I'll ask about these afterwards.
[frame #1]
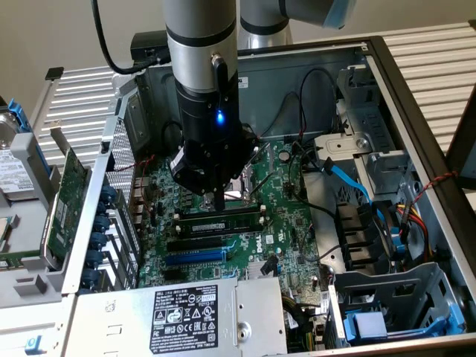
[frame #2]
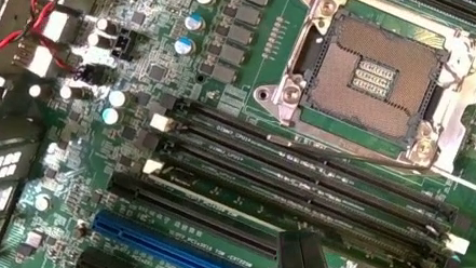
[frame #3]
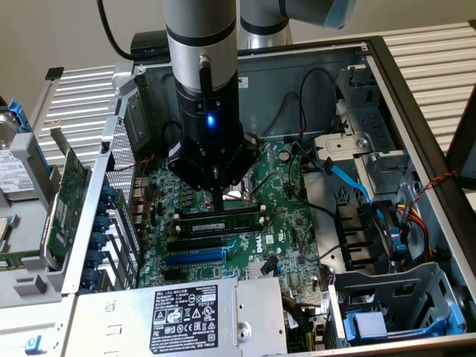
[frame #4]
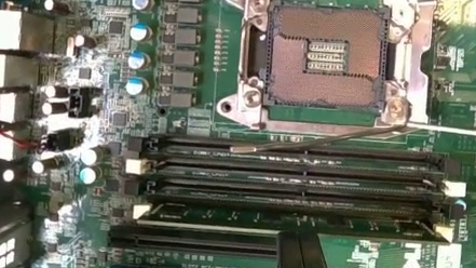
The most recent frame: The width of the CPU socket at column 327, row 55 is six centimetres.
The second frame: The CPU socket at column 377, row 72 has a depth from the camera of twenty-one centimetres.
